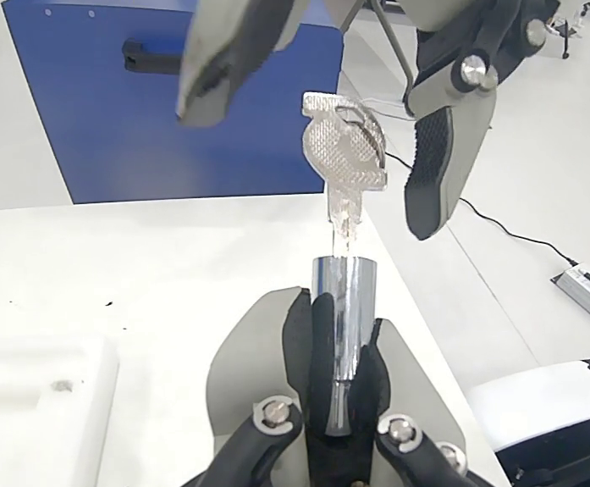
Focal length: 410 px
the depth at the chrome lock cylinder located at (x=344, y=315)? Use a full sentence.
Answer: The distance from the camera to the chrome lock cylinder located at (x=344, y=315) is 0.113m.
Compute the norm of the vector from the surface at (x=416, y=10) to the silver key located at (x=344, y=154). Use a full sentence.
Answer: The real-world distance between the surface at (x=416, y=10) and the silver key located at (x=344, y=154) is approximately 0.057m.
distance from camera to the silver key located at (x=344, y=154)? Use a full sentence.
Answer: Relative to the camera, the silver key located at (x=344, y=154) sits at a depth of 0.137m.
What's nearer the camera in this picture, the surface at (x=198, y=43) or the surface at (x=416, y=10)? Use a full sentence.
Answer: Of the two, the surface at (x=198, y=43) and the surface at (x=416, y=10), the one nearest the camera is the surface at (x=198, y=43).
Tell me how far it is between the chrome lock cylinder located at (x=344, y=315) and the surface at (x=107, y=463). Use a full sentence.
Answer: Taking depth into account, the chrome lock cylinder located at (x=344, y=315) and the surface at (x=107, y=463) are 0.325m apart.
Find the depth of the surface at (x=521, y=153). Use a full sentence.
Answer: The distance between the lens and the surface at (x=521, y=153) is 2.266m.
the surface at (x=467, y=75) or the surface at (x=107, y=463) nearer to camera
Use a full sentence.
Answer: Between the surface at (x=467, y=75) and the surface at (x=107, y=463), the one more in the foreground is the surface at (x=467, y=75).
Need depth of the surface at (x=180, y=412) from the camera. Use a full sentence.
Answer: The surface at (x=180, y=412) lies at roughly 0.371m from the camera.
